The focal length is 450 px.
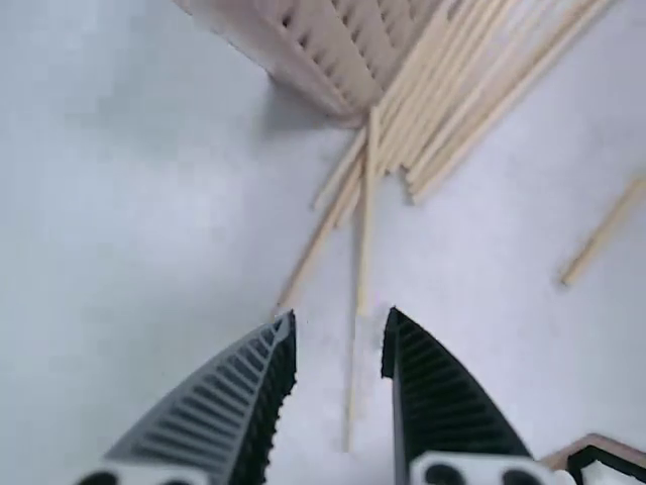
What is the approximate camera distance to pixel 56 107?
12.93 inches

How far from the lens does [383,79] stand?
0.248 meters

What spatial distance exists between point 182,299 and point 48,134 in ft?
0.527

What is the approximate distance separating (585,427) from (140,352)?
26.2 centimetres

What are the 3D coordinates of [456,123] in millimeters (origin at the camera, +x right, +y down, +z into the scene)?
(71, -64, 245)

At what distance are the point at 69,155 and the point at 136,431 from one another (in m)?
0.295

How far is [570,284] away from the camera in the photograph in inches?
8.97

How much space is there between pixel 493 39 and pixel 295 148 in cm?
12.1

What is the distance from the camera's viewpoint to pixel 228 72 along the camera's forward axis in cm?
28.6

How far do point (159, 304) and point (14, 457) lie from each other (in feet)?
0.577

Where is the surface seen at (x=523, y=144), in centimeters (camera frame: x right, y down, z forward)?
(10.2, -5.0, 23.5)

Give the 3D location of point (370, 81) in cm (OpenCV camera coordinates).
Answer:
(2.5, -8.5, 23.9)

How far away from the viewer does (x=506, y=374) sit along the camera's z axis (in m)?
0.236

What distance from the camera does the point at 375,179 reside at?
0.256 metres

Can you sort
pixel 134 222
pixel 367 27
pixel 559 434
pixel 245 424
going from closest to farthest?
pixel 245 424 → pixel 367 27 → pixel 559 434 → pixel 134 222

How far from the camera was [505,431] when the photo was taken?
0.275 feet

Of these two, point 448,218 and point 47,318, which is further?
point 47,318

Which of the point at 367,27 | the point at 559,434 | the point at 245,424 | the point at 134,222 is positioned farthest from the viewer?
the point at 134,222

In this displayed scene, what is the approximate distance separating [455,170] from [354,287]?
0.085 meters

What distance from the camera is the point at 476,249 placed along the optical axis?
0.789 ft

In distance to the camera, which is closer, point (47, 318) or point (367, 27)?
point (367, 27)

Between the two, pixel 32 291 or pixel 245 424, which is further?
pixel 32 291

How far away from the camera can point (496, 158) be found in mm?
239
